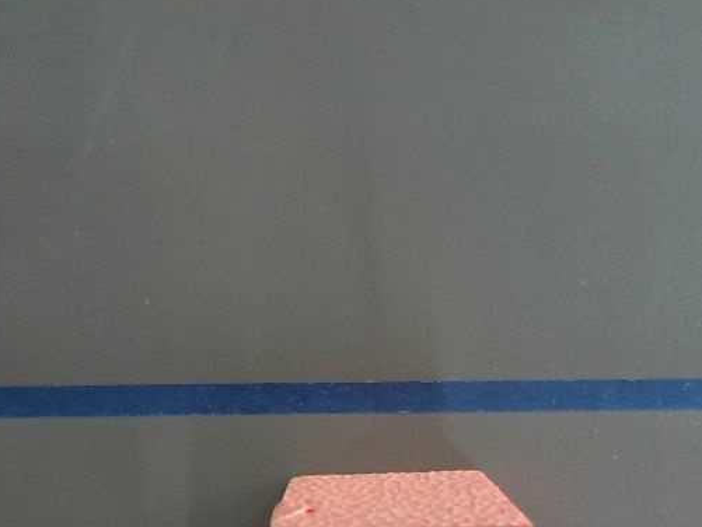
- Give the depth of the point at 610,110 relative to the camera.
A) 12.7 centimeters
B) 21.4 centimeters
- B
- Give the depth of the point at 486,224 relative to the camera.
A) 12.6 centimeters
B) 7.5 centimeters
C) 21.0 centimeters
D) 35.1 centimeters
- C
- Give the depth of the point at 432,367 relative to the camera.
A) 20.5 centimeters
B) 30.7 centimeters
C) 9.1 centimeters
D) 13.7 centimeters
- A
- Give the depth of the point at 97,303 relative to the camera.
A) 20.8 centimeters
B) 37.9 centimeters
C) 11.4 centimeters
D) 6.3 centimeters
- A
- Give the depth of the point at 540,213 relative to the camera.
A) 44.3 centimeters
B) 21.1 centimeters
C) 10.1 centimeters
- B
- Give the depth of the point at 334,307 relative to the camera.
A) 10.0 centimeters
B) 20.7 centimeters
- B
